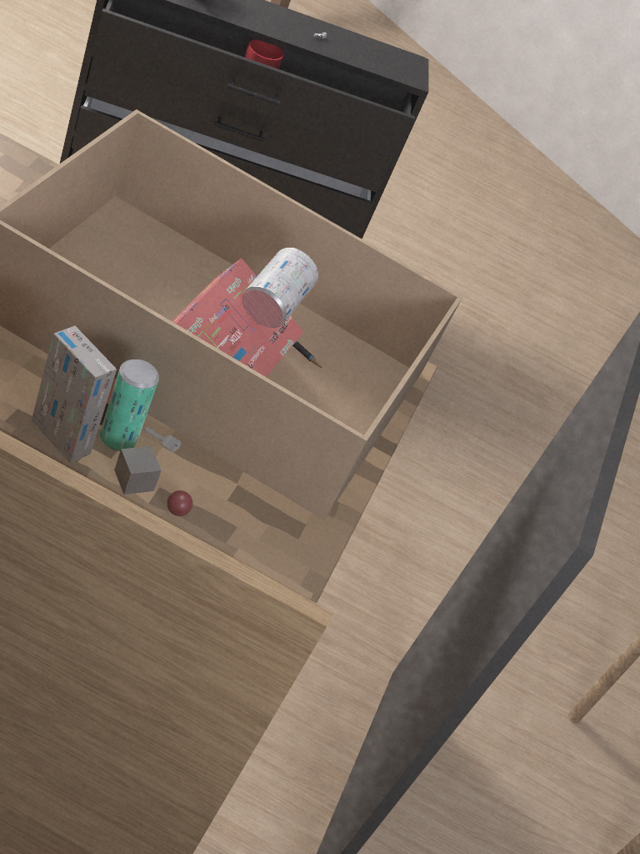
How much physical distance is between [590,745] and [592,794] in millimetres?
117

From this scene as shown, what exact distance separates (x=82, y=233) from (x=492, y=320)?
1.788 meters

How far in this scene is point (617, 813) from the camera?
8.325 feet

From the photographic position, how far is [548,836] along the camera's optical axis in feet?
8.020

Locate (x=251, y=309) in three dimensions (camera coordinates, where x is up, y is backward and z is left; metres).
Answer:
(0.172, -1.834, 0.101)

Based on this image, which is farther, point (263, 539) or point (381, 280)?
point (381, 280)

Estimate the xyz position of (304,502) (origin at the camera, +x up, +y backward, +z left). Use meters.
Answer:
(-0.106, -1.751, 0.022)

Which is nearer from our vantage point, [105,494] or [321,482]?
[105,494]

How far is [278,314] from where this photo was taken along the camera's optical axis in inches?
71.39

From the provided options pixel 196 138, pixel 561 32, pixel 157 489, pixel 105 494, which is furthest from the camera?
pixel 561 32

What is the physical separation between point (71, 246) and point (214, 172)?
0.256 m

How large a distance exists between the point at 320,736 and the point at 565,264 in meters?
1.987

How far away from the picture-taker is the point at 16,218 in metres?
1.771

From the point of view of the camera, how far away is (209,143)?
3.120 metres

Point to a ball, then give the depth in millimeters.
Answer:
[179,503], 1648 millimeters

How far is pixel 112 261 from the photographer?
1978 millimetres

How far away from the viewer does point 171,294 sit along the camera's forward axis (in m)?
1.970

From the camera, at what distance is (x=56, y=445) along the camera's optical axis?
1679 mm
